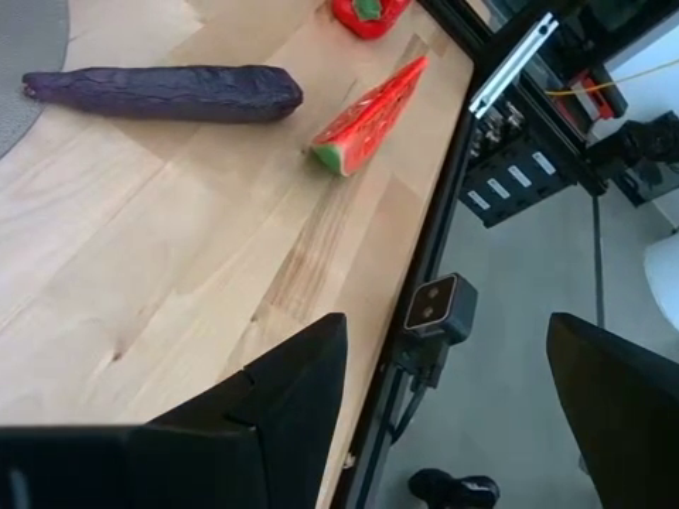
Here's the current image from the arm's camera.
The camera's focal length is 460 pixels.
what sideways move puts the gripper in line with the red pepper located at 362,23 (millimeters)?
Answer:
The side-to-side move that centers the gripper on the red pepper located at 362,23 is 50 mm to the left.
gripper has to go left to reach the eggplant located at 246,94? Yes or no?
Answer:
Yes.
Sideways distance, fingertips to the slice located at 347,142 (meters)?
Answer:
The lateral move that lines the hand up with the slice located at 347,142 is 0.047 m to the left.
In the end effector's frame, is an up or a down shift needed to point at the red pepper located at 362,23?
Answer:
For pointing at the red pepper located at 362,23, the required vertical shift in the tool frame is up.
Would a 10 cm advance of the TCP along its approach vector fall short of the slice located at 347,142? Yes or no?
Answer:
Yes.
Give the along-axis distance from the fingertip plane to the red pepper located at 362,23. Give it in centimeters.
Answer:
The forward offset of the red pepper located at 362,23 from the gripper's fingertips along the approach axis is 41.7 cm.
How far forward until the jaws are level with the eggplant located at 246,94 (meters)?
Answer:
Ignoring sideways offset, the eggplant located at 246,94 is ahead of the fingertips along the tool axis by 0.228 m.
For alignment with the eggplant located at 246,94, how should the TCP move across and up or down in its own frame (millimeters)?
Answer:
The in-plane displacement from the gripper axis to the eggplant located at 246,94 amounts to 114 mm to the left and 55 mm up.
